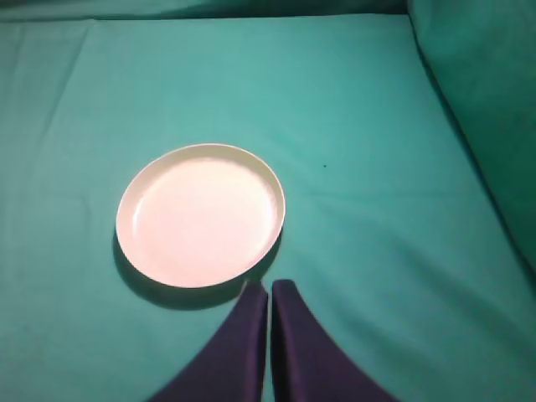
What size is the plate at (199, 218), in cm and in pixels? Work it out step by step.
True size ~ 18.5 cm
Opposite edges: (119, 243), (281, 188)
Size in pixels = sqrt((281 - 119)**2 + (243 - 188)**2) = 171 px
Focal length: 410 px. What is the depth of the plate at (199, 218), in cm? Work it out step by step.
Distance from the camera = focal length * true size / size in pixels = 410 * 18.5 / 171 = 44.4 cm
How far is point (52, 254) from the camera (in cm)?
45.1
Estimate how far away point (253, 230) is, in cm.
45.7
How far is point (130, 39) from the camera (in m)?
0.67
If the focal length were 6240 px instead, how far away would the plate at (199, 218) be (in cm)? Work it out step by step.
Distance from the camera = focal length * true size / size in pixels = 6240 * 18.5 / 171 = 675.1 cm
